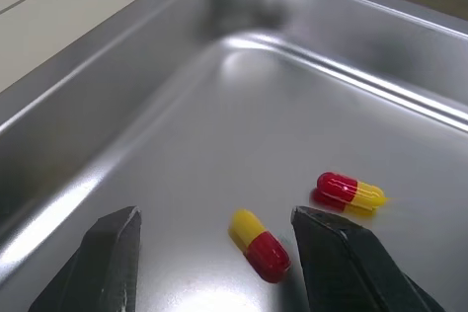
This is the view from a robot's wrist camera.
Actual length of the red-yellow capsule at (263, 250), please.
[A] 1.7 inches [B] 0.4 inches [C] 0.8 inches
C
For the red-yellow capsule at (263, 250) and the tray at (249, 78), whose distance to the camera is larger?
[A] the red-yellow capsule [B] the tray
B
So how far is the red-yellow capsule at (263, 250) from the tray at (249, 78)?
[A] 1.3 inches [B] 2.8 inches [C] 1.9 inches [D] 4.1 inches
B
